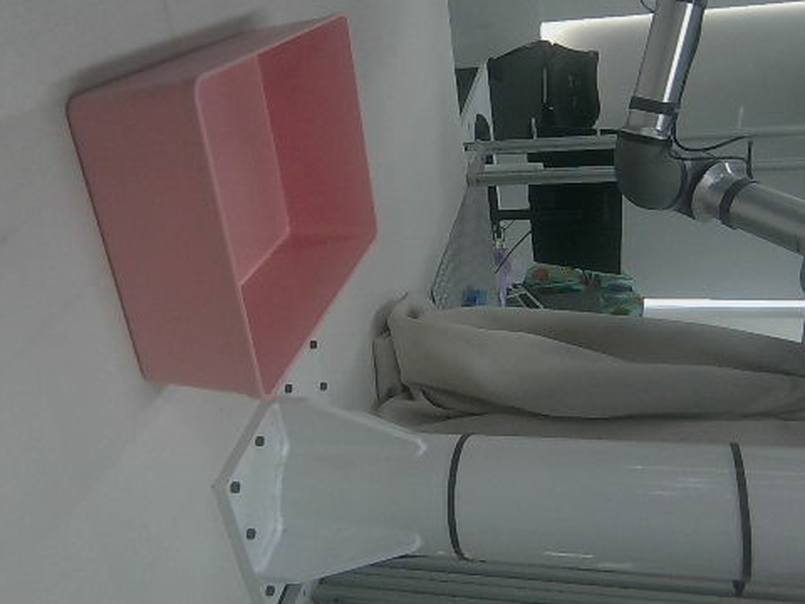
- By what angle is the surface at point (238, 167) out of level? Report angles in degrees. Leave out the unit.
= 0
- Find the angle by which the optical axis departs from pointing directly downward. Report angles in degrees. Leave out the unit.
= 75
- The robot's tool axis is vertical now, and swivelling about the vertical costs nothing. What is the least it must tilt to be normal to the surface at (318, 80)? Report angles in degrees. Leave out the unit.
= 90
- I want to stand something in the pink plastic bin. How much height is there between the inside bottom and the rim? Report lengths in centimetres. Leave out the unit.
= 9.8
